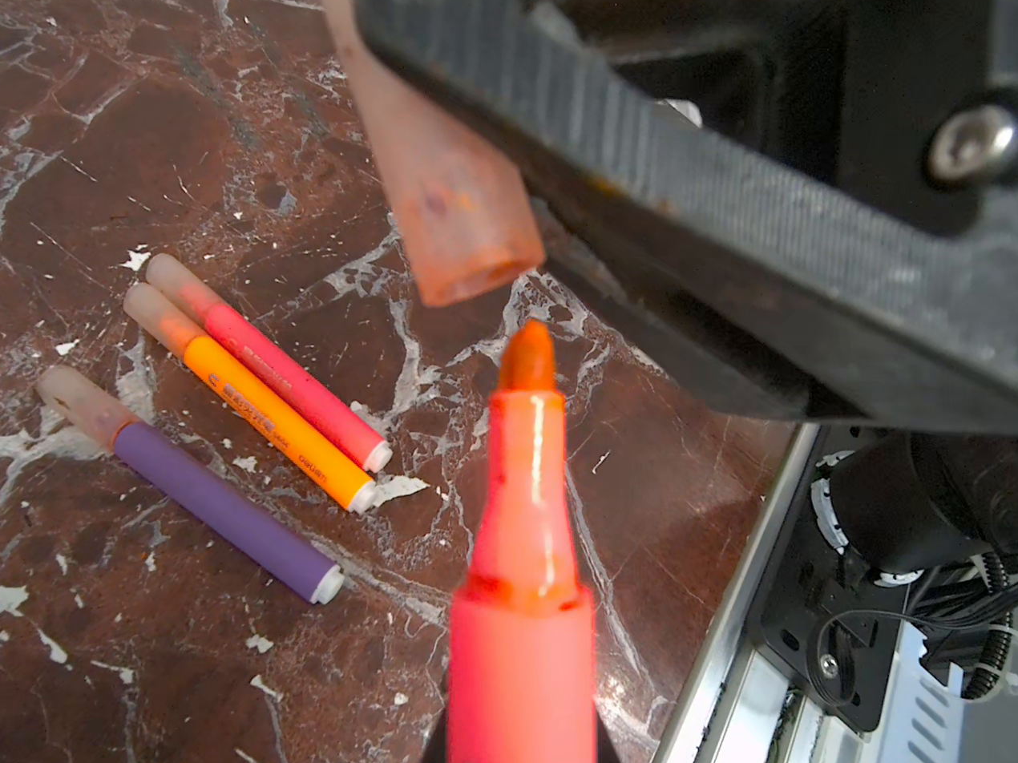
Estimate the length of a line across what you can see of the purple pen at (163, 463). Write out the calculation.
Real size ≈ 13.6 cm
Edge pixels: (43, 373), (336, 593)
Size in the image = √((336 - 43)² + (593 - 373)²) = 366 px
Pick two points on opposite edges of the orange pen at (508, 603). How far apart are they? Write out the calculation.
Real size ≈ 1.4 cm
Edge pixels: (453, 603), (593, 603)
Size in the image = 593 - 453 = 140 px
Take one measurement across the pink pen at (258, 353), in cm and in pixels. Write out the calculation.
Real size ≈ 13.5 cm
Edge pixels: (151, 260), (385, 464)
Size in the image = √((385 - 151)² + (464 - 260)²) = 310 px
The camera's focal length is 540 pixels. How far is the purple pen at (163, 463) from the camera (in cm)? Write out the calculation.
Depth = focal length × real size / size in the image = 540 × 13.6 / 366 = 20.1 cm
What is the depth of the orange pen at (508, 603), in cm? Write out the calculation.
Depth = focal length × real size / size in the image = 540 × 1.4 / 140 = 5.4 cm
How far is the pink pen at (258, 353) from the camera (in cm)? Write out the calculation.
Depth = focal length × real size / size in the image = 540 × 13.5 / 310 = 23.5 cm
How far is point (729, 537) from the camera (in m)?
0.28
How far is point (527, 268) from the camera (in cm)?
6.3
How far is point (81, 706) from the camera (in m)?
0.18
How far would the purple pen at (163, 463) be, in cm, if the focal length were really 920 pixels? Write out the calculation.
Depth = focal length × real size / size in the image = 920 × 13.6 / 366 = 34.2 cm
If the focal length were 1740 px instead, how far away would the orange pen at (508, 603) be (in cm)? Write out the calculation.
Depth = focal length × real size / size in the image = 1740 × 1.4 / 140 = 17.4 cm
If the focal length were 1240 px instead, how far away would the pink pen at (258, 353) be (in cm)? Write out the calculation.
Depth = focal length × real size / size in the image = 1240 × 13.5 / 310 = 54.0 cm
